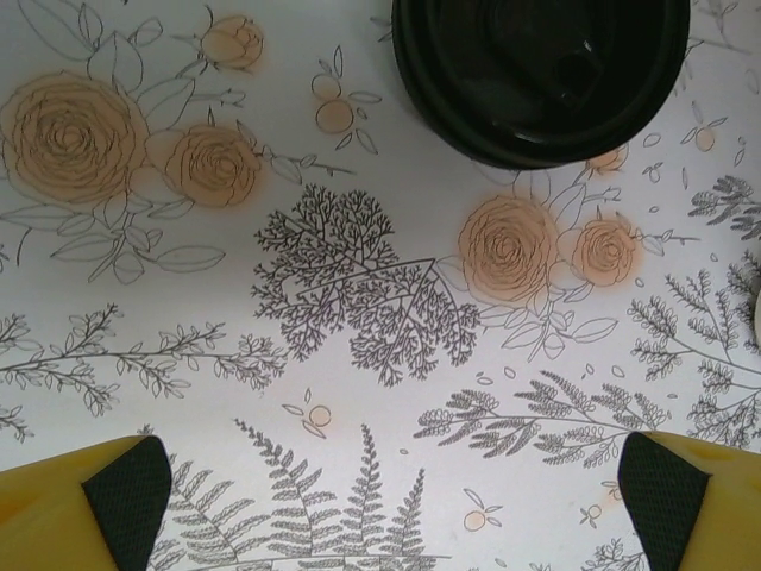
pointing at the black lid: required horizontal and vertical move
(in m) 0.049 metres right, 0.069 metres up
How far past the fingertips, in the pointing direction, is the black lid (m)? ~0.096 metres
